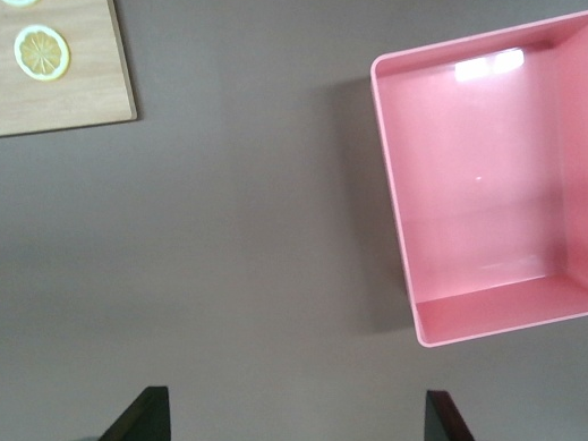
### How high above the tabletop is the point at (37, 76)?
About 2.0 cm.

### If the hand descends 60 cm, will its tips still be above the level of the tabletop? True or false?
False.

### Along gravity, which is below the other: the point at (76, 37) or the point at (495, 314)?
The point at (76, 37).

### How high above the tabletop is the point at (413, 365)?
About 0.0 cm.

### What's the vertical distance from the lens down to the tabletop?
About 55.5 cm.

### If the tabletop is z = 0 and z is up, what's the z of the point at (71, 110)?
About 1.6 cm.

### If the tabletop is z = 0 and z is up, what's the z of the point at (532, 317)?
About 9.2 cm.

